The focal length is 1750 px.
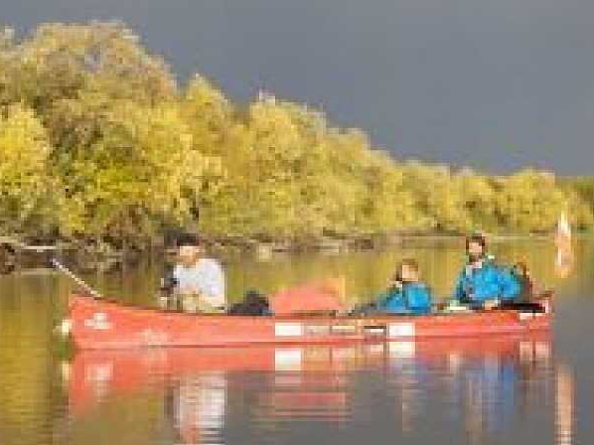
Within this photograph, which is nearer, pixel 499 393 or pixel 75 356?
pixel 499 393

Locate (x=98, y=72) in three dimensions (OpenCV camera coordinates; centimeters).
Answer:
(-806, -612, 7091)

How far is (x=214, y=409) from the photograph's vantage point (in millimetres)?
22606

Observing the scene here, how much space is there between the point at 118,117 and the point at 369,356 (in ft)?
130

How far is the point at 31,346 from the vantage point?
31652mm

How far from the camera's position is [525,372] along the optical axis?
92.0 feet

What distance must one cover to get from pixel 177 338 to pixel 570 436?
36.8 feet

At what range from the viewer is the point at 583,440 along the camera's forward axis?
2035 cm

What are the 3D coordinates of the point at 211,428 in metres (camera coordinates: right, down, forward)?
(-1.02, 2.45, 20.78)

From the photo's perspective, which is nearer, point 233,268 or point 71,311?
point 71,311

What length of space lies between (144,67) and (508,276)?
133 ft

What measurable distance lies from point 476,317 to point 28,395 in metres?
11.6

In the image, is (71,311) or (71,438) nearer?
(71,438)

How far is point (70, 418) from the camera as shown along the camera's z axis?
70.9 ft

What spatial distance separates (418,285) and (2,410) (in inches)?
491

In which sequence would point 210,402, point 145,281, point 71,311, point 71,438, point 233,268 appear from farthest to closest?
point 233,268 > point 145,281 > point 71,311 > point 210,402 > point 71,438

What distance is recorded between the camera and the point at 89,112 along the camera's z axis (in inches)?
2706

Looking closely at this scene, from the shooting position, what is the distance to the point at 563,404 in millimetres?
23821

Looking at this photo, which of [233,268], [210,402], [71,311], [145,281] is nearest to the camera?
[210,402]

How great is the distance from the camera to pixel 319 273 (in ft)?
214

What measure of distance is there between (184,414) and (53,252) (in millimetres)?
44760

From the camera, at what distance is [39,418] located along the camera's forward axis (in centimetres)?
2158

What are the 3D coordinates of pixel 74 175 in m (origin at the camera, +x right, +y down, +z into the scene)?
(-8.74, -1.85, 68.38)
